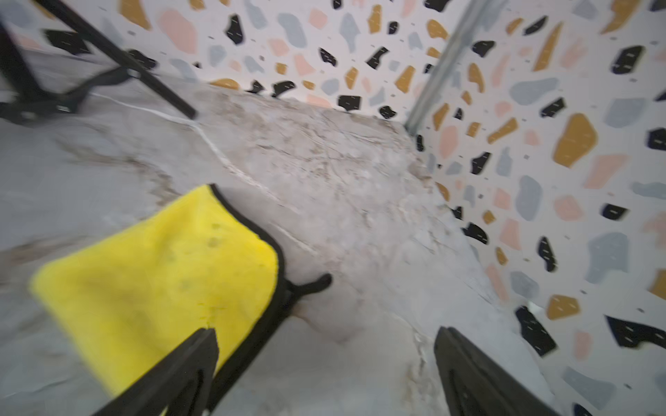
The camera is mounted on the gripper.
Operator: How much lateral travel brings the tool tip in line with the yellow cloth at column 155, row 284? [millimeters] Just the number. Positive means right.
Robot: -143
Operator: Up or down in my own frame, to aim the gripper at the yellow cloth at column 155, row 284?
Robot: down
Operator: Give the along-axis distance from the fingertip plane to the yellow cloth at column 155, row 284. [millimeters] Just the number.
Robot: 81
